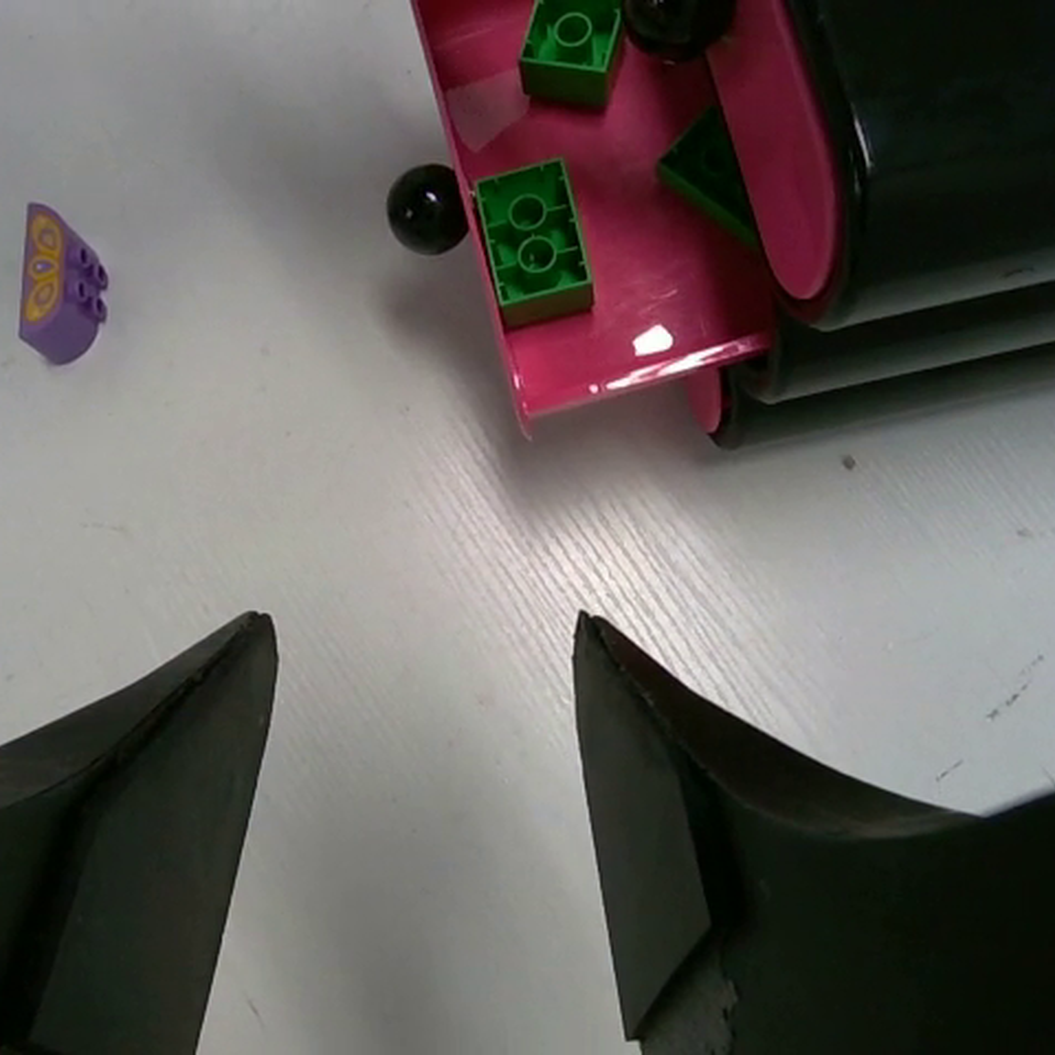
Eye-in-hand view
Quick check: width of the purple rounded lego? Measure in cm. about 3.7 cm
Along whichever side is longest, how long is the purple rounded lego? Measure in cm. about 5.9 cm
